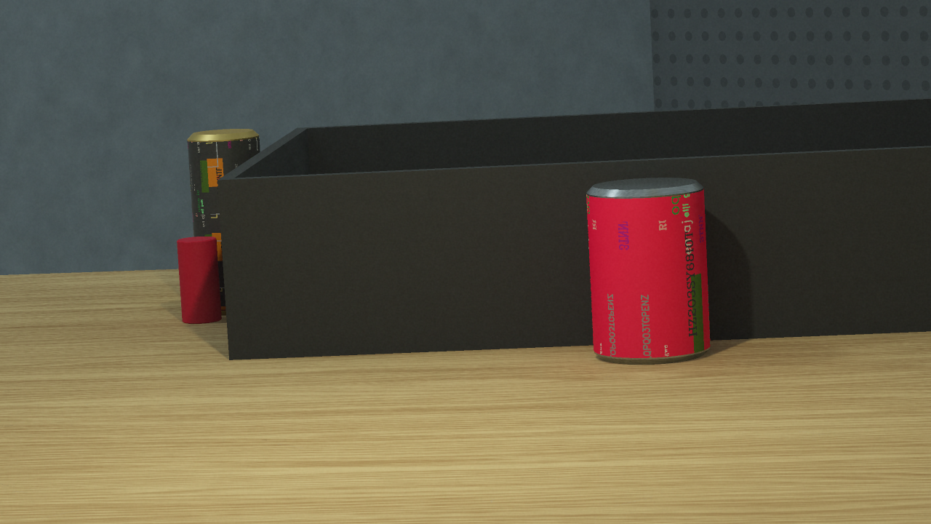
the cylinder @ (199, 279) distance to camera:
1.89 m
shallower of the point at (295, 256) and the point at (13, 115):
The point at (295, 256)
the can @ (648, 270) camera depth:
1.61 m
